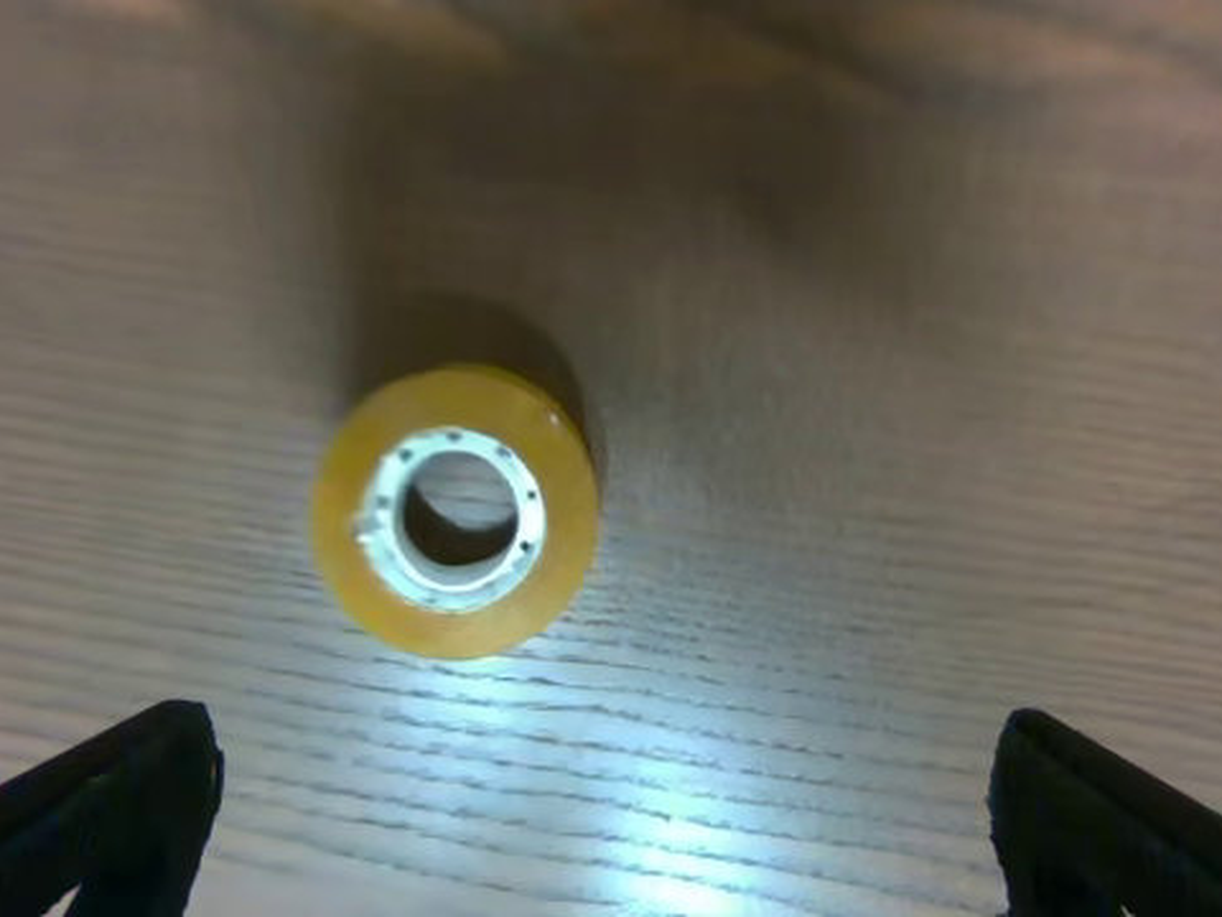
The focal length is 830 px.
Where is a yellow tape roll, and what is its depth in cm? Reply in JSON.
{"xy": [454, 612], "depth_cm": 15.6}
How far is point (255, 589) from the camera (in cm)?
17.4
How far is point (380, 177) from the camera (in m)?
0.160
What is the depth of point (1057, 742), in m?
0.084
